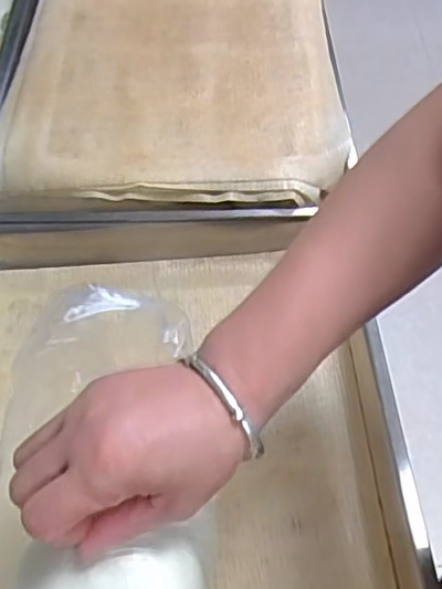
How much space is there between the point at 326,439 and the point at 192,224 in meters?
0.236

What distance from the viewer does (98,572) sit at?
341mm

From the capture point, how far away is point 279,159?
65.9 cm

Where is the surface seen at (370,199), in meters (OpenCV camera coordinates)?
(0.081, -0.051, 0.358)

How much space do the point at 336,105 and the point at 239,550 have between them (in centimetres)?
44.9

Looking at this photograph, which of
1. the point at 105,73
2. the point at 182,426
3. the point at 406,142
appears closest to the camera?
the point at 182,426

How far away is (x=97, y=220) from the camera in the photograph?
2.116 feet

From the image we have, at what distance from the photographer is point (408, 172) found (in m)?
0.358

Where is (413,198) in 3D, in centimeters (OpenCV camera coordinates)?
(10.2, -5.1, 35.2)

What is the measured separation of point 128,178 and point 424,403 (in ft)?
3.178

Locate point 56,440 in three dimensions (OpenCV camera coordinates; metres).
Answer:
(-0.077, 0.069, 0.323)

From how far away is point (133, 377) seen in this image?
35.1cm

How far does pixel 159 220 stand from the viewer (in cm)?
64.6

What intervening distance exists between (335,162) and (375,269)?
1.155ft

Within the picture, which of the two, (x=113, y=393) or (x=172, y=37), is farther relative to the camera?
(x=172, y=37)

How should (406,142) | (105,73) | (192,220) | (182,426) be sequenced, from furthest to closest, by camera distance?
(105,73)
(192,220)
(406,142)
(182,426)

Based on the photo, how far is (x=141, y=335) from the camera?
1.380 feet

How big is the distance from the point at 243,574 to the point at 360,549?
3.47 inches

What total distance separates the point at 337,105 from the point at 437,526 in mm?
877

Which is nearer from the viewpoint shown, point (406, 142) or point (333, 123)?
point (406, 142)

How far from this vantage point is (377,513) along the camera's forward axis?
1.676 ft

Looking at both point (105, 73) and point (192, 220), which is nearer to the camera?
point (192, 220)

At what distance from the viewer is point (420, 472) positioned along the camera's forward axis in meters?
1.323
